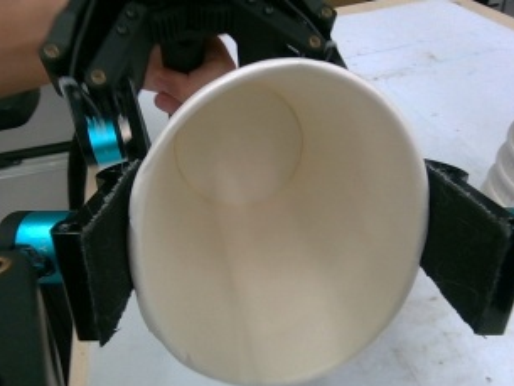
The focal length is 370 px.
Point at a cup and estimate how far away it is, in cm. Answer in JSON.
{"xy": [270, 228], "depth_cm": 14.1}
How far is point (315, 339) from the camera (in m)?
0.106
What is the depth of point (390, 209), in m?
0.101
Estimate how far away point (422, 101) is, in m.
0.358
